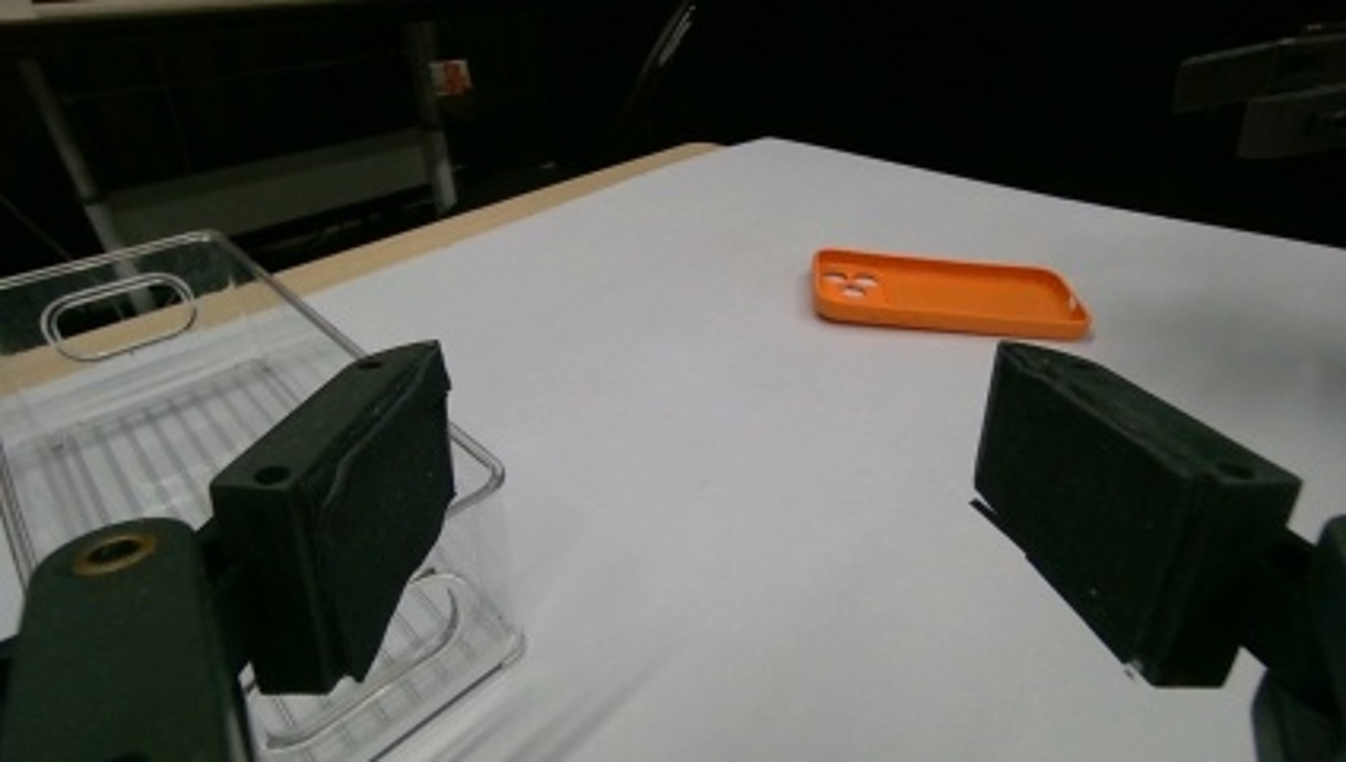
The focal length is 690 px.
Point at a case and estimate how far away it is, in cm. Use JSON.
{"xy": [950, 293], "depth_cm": 42.5}
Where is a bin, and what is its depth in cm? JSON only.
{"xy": [157, 382], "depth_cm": 34.7}
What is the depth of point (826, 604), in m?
0.24
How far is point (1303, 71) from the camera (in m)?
0.31
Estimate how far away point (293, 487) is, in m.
0.06
